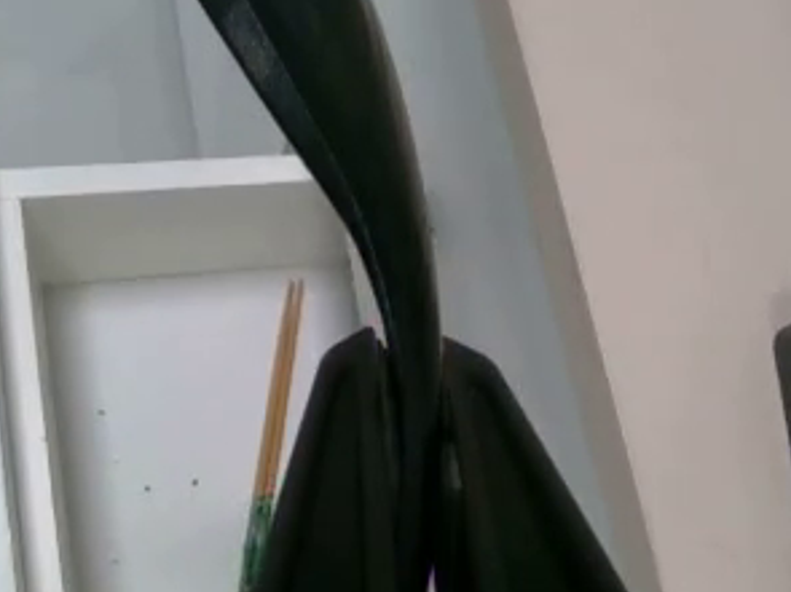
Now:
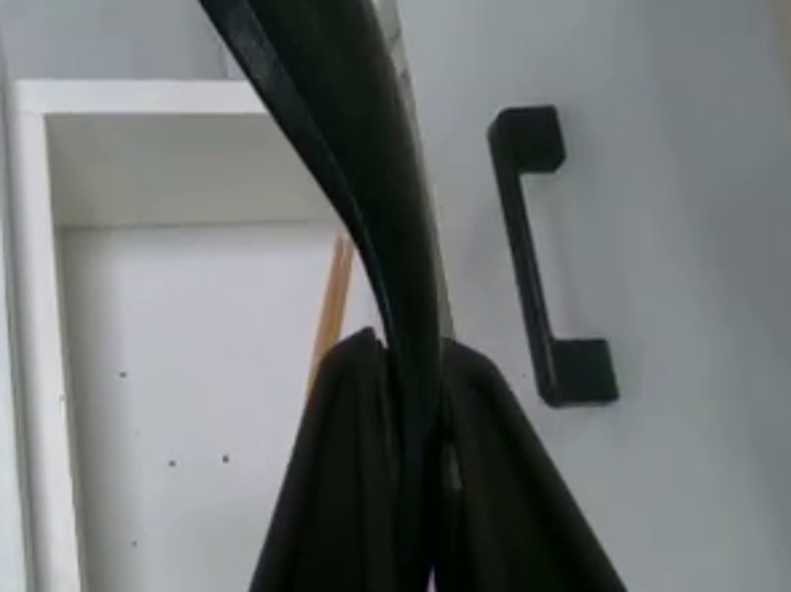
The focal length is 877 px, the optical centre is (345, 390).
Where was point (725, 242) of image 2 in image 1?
[526, 309]
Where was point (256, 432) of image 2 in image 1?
[220, 458]
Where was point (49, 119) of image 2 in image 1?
[25, 202]
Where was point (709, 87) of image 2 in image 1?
[509, 192]
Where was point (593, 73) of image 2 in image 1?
[445, 170]
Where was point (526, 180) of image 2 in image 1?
hidden
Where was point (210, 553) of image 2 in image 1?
[183, 566]
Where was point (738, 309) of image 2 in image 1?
[536, 361]
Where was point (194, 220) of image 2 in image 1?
[159, 273]
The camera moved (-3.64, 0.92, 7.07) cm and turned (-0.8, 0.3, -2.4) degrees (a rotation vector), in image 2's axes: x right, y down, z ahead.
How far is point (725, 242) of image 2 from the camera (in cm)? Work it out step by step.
In image 1: (526, 309)
Lens distortion: small
Corrected for the turn = (526, 309) rotated by (0.8, -0.3, 2.4) degrees = (525, 304)
Disparity in x = 525 - 725 = -200 px
Pixels from centre = 525 - 345 = 180 px
Depth = (focal length · move right - pixels from centre · move ahead) / disparity = (877 · (-3.64) - 180 · 7.07) / (-200) = (-3192.28 - 1272.6) / (-200) = -4464.88 / (-200) = 22.3 cm
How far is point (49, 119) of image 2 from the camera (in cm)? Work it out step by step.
In image 1: (25, 202)
Lens distortion: small
Corrected for the turn = (25, 202) rotated by (0.8, -0.3, 2.4) degrees = (27, 175)
Disparity in y = 175 - 119 = 56 px
Pixels from centre = 175 - 390 = -215 px
Depth = (focal length · move down - pixels from centre · move ahead) / disparity = (877 · 0.92 - (-215) · 7.07) / 56 = (806.84 - (-1520.05)) / 56 = 2326.89 / 56 = 41.6 cm
